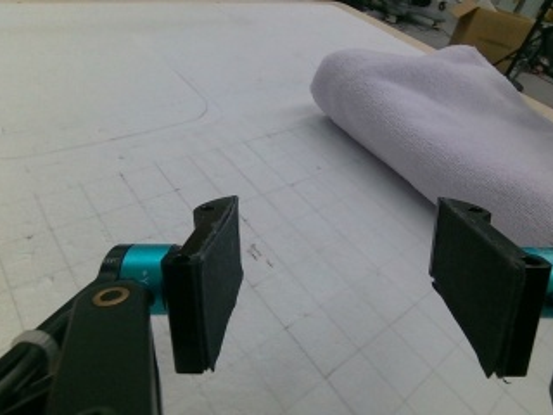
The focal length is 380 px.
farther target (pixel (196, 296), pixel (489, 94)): pixel (489, 94)
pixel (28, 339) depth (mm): 65
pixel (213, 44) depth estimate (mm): 356
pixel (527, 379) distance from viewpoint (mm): 152
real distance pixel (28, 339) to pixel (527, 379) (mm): 179
